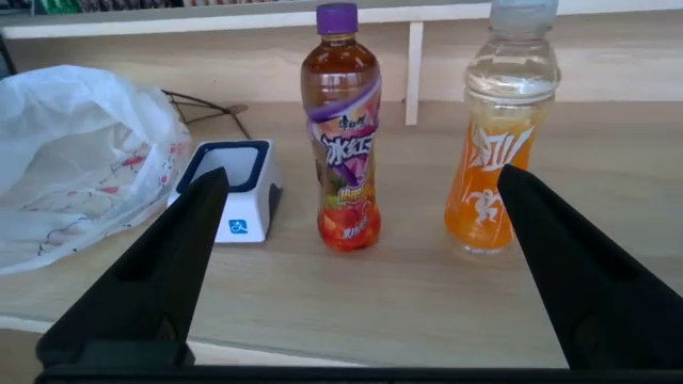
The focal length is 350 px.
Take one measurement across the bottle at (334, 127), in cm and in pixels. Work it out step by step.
Actual span ≈ 5.7 cm
Edge pixels: (307, 127), (378, 127)
Apparent span = 378 − 307 = 71 px
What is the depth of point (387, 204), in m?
0.414
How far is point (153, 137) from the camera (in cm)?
48.2
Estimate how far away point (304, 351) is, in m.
0.279
